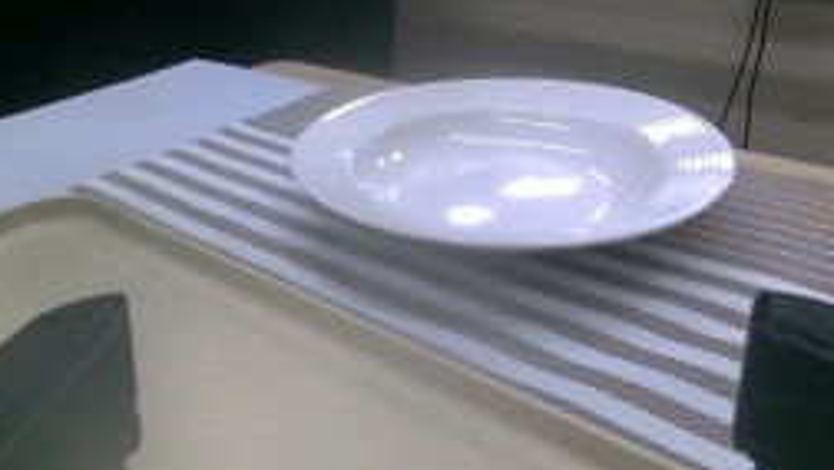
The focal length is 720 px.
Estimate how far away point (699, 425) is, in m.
0.23
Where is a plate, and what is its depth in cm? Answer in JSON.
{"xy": [481, 163], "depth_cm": 40.5}
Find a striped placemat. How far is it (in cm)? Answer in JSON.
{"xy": [607, 326], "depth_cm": 28.0}
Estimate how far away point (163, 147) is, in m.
0.47
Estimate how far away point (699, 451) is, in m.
0.22
